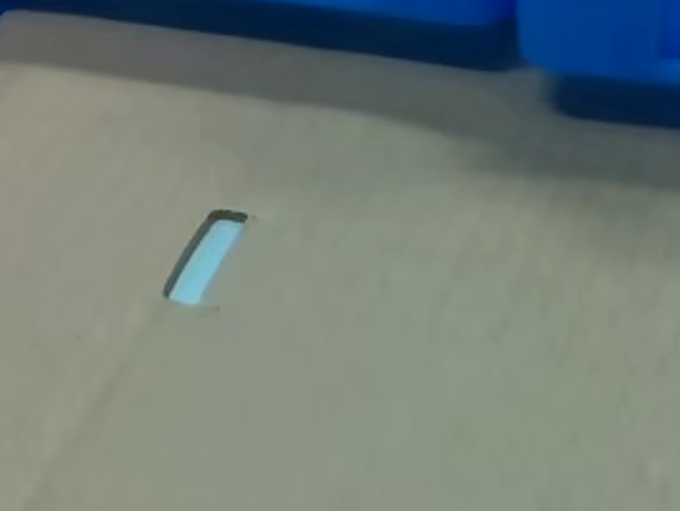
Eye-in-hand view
**Work out how far the spot at (x=451, y=201) is from the camera's viewpoint.**
32.1 centimeters

**Tell me the distance from the viewpoint to the spot at (x=380, y=140).**
33.7 centimeters

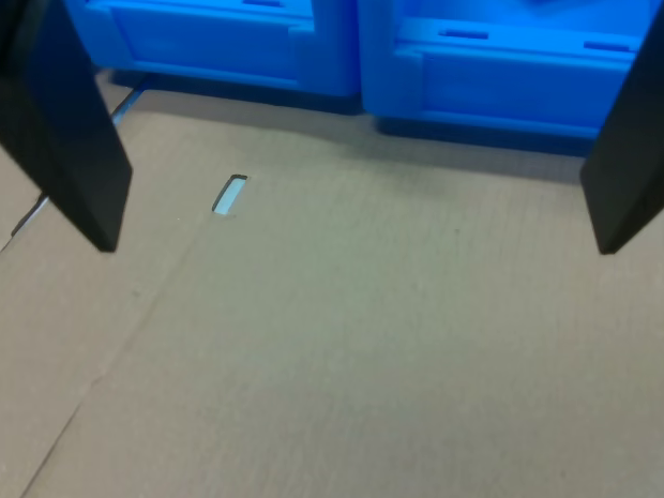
**Work out how far the spot at (x=50, y=297) is from the camera's viewpoint.**
27.3 centimeters

**Tell me the distance from the viewpoint to the spot at (x=257, y=286).**
27.2 centimeters

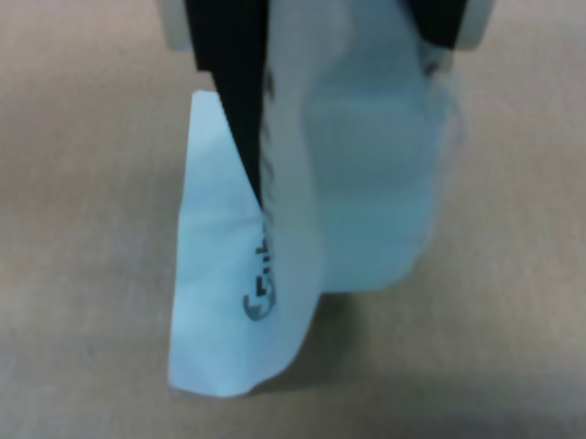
**Work out how far the spot at (x=502, y=23) is from the camera's viewpoint.**
16.5 centimeters

**Tell me the distance from the viewpoint to the spot at (x=40, y=37).**
15.1 centimeters

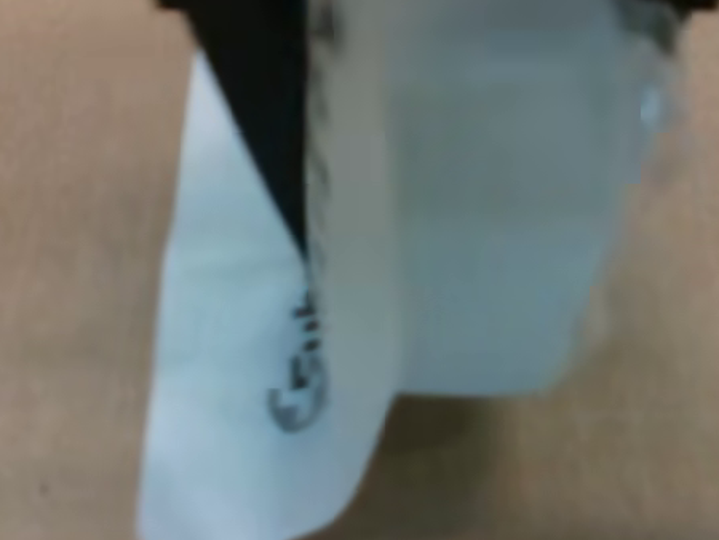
**Work out how far the spot at (x=71, y=532) is from the camera's viewpoint.**
10.5 centimeters

**Tell me the distance from the viewpoint to the spot at (x=641, y=446).**
11.2 centimeters

